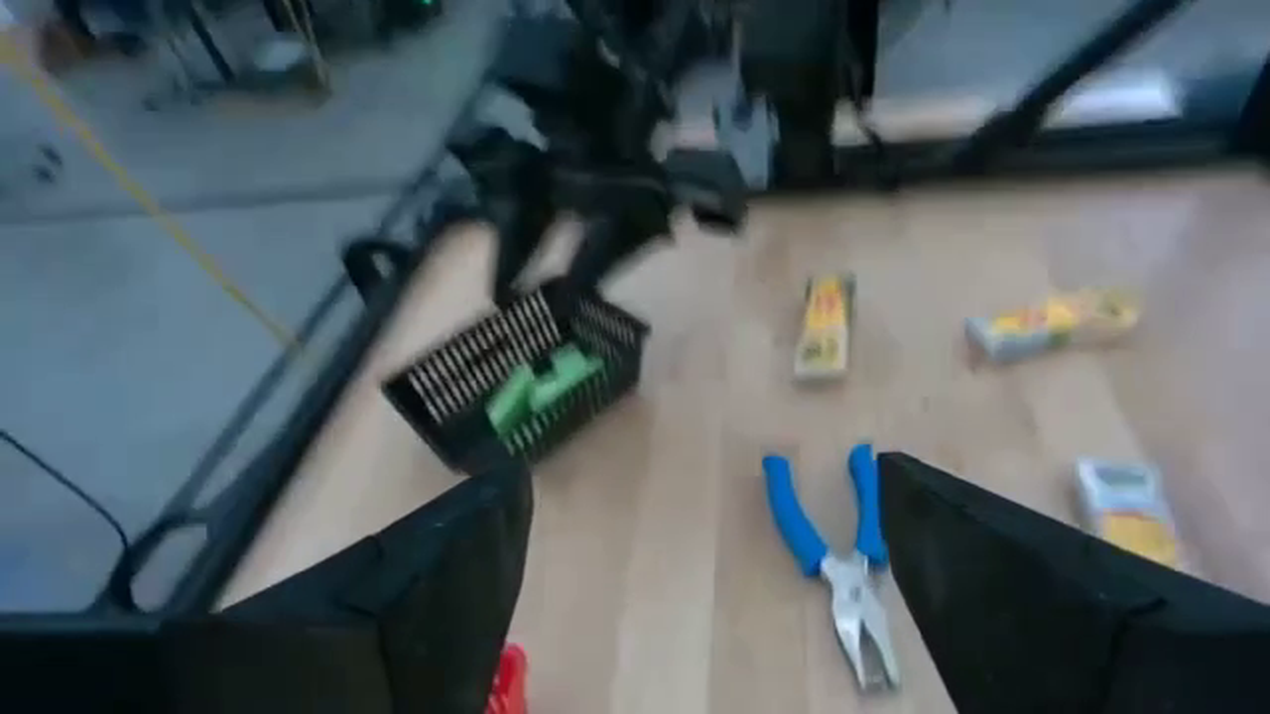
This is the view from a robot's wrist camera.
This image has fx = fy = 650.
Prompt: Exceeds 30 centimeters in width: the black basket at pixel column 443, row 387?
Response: No

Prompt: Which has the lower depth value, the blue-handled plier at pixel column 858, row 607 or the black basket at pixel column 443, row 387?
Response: The blue-handled plier

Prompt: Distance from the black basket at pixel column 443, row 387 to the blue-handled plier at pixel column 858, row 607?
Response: 30.3 centimeters

